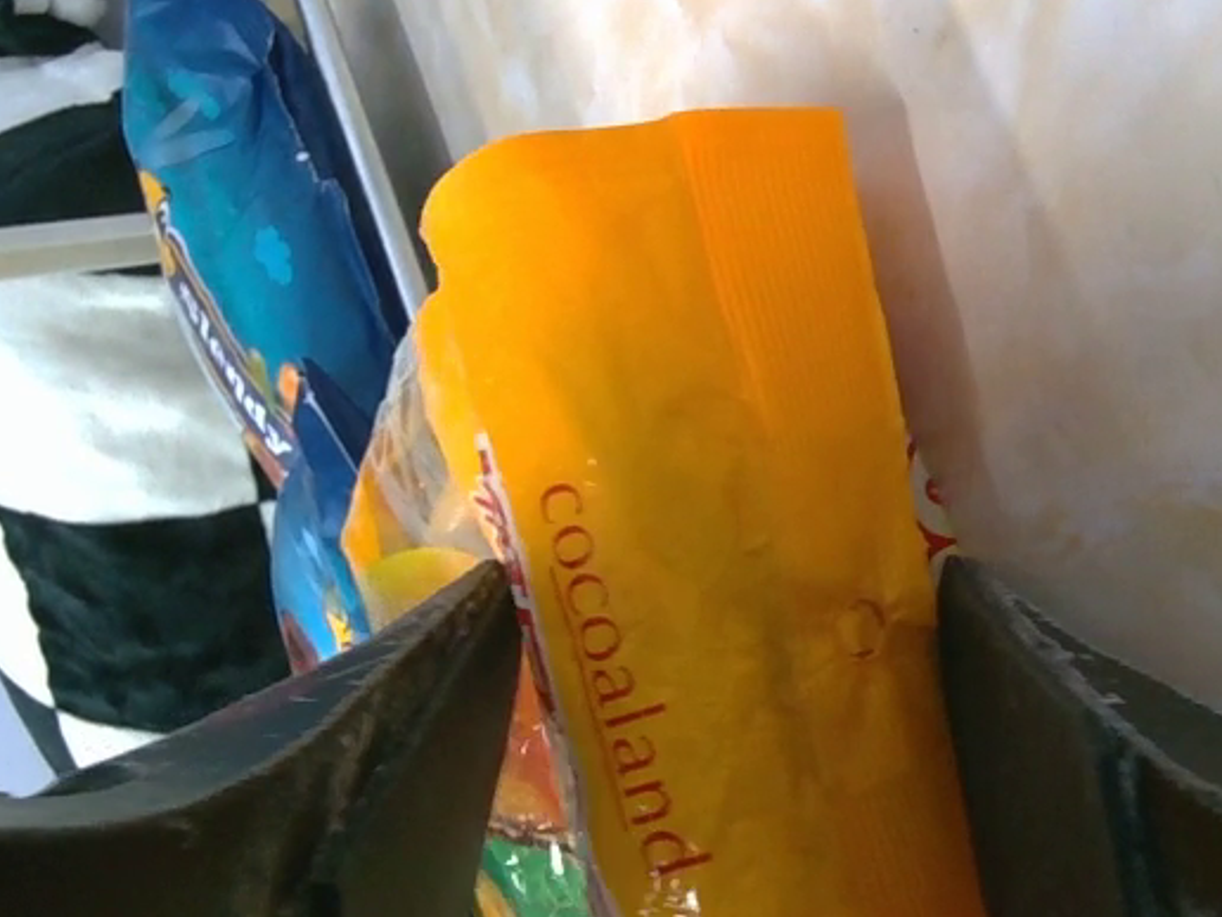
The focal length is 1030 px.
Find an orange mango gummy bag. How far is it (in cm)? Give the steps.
Pixel: (650, 328)
Opposite edges: (521, 610), (920, 539)
Apparent size = sqrt((920 - 521)^2 + (610 - 539)^2) = 405 px
Real size ≈ 5.3 cm
Distance from the camera = focal length * real size / apparent size = 1030 * 5.3 / 405 = 13.5 cm
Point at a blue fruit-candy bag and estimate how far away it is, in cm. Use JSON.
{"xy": [230, 126], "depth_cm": 30.1}
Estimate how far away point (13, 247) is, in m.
0.40
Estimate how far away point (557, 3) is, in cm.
22.9
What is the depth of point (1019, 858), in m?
0.11
